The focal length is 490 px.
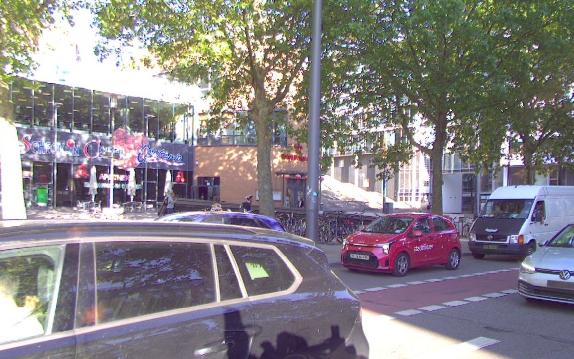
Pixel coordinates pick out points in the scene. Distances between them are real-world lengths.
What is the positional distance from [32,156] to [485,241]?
3383cm

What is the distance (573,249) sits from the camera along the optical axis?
26.7ft

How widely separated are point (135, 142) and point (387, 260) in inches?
1392

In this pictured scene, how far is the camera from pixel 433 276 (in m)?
11.3

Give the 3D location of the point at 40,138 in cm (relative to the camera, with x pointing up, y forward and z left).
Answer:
(309, 3772, 1923)

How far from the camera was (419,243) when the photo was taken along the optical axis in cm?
1210

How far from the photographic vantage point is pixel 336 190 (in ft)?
232

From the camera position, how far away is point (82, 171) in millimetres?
39566

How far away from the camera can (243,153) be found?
4514 centimetres

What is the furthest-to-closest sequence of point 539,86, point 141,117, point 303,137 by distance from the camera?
1. point 141,117
2. point 539,86
3. point 303,137

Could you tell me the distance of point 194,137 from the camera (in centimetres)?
4653

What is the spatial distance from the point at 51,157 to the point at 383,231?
1325 inches

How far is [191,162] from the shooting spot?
152 ft

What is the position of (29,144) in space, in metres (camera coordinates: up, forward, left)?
(2.59, 37.20, 19.85)

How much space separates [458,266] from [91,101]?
135 feet

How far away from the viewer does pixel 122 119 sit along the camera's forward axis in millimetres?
44115

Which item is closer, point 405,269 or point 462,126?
point 405,269

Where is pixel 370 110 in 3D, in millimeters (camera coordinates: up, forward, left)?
(4181, 31527, -5226)

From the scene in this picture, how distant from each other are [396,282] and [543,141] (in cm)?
2765

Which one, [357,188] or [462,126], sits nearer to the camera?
[462,126]

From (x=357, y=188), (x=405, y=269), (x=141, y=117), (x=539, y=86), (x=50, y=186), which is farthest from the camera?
(x=357, y=188)

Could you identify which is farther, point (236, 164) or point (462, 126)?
point (236, 164)

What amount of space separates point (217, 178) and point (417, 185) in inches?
1380
